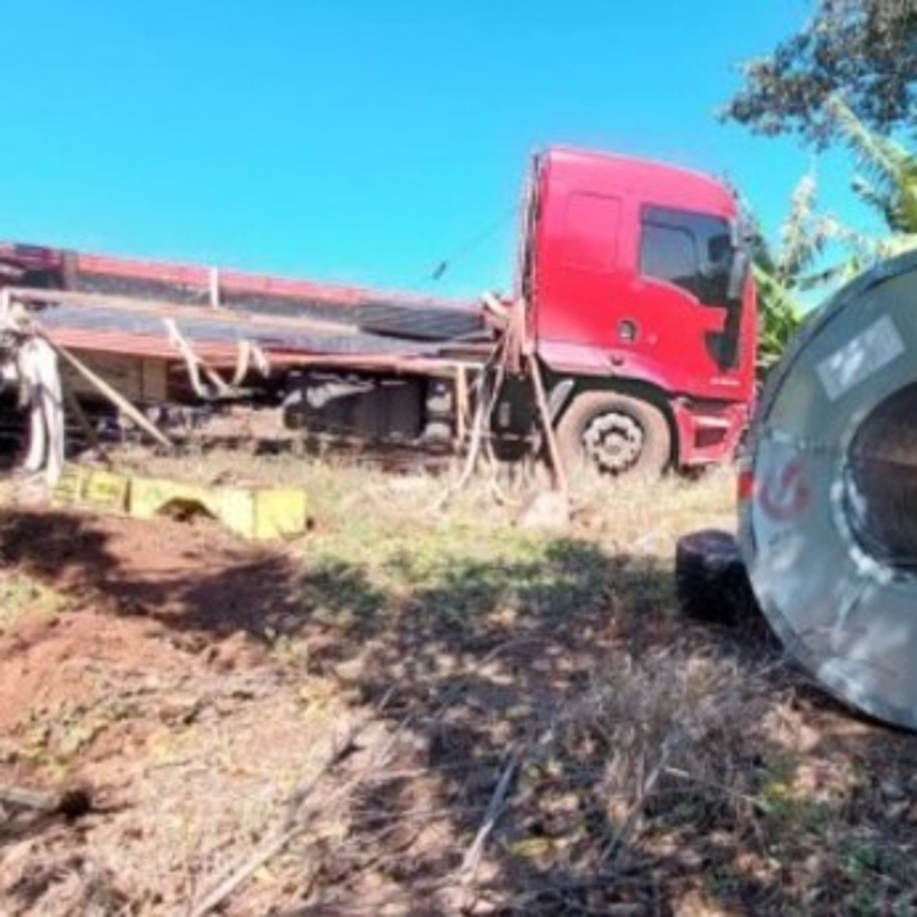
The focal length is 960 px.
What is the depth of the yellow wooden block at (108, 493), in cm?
638.7
